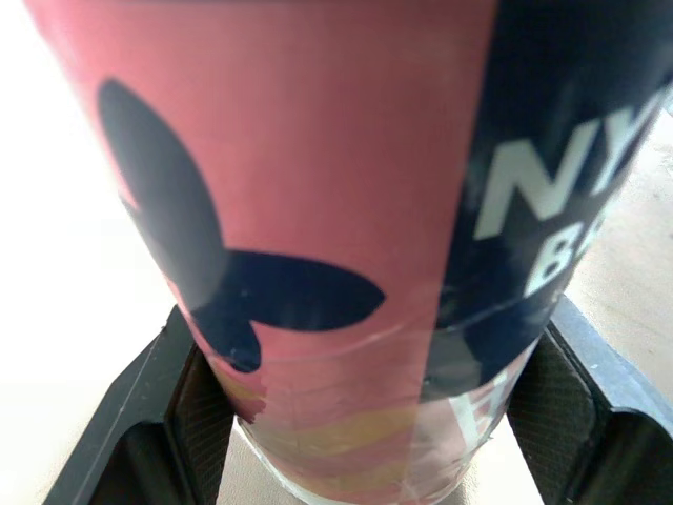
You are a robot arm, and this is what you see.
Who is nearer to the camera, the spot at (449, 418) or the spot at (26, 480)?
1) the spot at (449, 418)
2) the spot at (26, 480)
1)
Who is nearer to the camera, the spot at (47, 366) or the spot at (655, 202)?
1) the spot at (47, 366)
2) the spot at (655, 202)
1)
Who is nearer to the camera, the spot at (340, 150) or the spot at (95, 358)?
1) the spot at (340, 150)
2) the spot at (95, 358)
1)
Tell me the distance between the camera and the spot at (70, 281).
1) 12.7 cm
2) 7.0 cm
1)
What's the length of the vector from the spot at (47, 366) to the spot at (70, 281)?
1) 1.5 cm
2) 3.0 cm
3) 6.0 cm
2)
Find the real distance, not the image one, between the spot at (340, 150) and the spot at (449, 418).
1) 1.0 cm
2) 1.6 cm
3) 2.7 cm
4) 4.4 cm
4)
